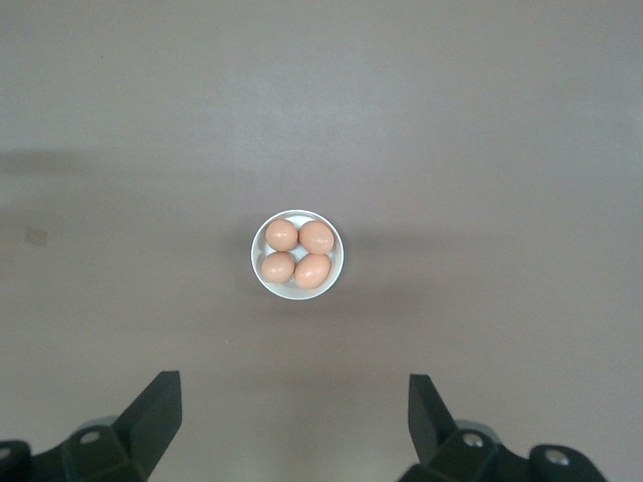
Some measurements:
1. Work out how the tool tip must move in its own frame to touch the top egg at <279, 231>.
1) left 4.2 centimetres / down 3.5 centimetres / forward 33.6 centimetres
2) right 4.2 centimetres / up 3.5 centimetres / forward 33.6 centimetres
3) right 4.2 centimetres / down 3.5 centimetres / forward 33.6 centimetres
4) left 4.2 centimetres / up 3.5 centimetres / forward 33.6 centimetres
4)
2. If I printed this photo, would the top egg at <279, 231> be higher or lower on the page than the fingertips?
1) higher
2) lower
1)
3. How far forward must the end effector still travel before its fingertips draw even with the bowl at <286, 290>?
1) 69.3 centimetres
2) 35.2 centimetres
2)
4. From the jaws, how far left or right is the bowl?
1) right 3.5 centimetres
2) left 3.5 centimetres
2)
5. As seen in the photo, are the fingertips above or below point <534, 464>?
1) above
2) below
1)
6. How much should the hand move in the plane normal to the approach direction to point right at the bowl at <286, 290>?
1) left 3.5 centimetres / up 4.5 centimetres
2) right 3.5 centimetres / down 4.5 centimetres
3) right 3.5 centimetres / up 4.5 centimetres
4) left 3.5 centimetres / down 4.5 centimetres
4)
